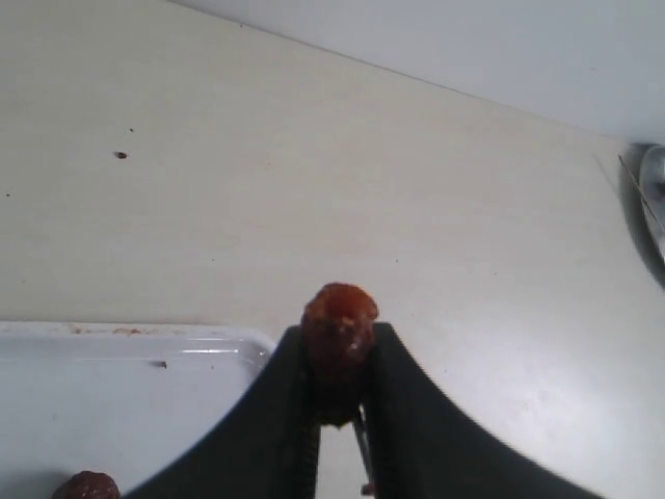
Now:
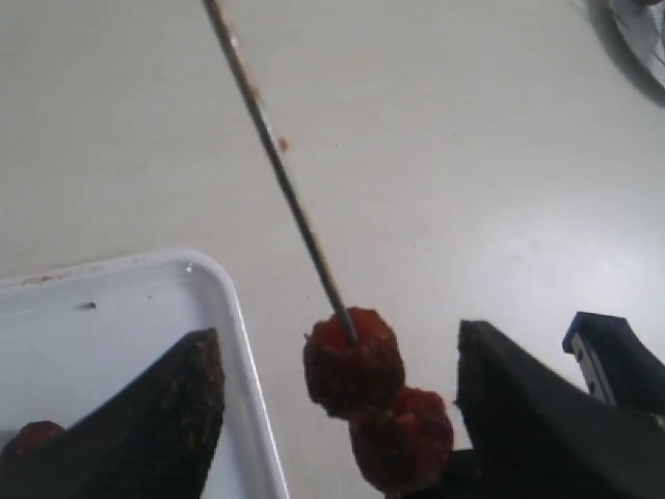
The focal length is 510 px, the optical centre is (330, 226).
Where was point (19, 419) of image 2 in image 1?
[73, 465]
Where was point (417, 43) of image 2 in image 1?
[479, 182]
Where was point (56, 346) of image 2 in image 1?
[123, 399]
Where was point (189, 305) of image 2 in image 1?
[244, 384]
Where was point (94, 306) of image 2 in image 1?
[164, 365]
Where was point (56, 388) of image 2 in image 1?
[113, 441]
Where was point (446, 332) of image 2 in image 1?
hidden
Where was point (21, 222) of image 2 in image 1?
[123, 270]
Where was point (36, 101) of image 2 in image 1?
[164, 160]
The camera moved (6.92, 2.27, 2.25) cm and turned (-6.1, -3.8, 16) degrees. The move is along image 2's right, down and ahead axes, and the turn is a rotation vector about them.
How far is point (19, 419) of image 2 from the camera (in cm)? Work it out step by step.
Same point in image 1: (73, 465)
Lens distortion: small
With the camera's turn undone = (73, 465) rotated by (6.1, 3.8, -16) degrees = (187, 449)
Parallax in x = 187 - 19 = 168 px
Pixels from centre = 187 - 330 = -143 px
Depth = (focal length × move right - pixels from centre × move ahead) / parallax = (510 × 6.92 - (-143) × 2.25) / 168 = (3529.2 - (-321.75)) / 168 = 3850.95 / 168 = 22.9 cm
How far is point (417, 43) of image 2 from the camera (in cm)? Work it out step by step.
Same point in image 1: (479, 182)
Lens distortion: small
With the camera's turn undone = (479, 182) rotated by (6.1, 3.8, -16) degrees = (493, 80)
Parallax in x = 493 - 417 = 76 px
Pixels from centre = 493 - 330 = 163 px
Depth = (focal length × move right - pixels from centre × move ahead) / parallax = (510 × 6.92 - 163 × 2.25) / 76 = (3529.2 - 366.75) / 76 = 3162.45 / 76 = 41.6 cm
